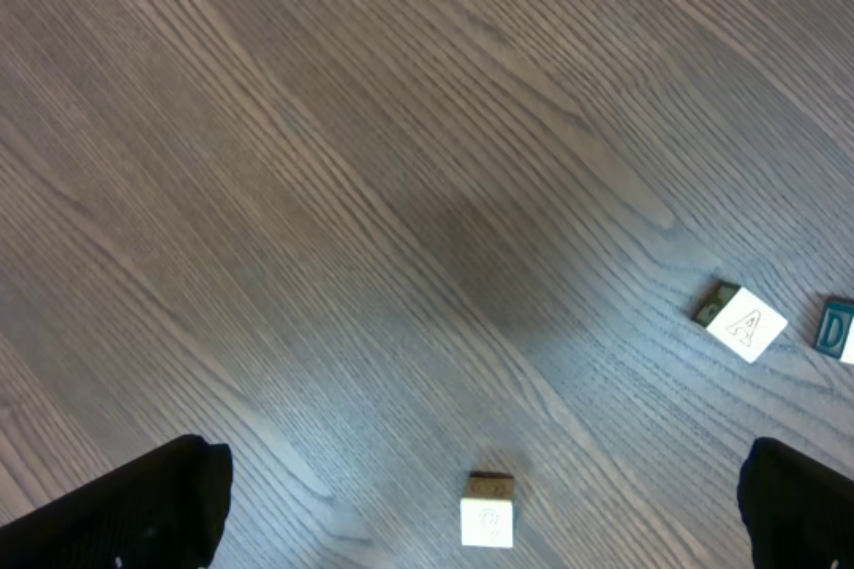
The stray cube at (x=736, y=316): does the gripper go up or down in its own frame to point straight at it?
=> Down.
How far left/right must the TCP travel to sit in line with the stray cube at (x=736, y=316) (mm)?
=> Right by 144mm.
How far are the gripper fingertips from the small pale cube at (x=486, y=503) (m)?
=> Approx. 0.228m.
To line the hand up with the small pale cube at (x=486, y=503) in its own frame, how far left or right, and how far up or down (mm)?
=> Right by 13mm, down by 177mm.
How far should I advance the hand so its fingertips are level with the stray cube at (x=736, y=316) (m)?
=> Approx. 0.166m.
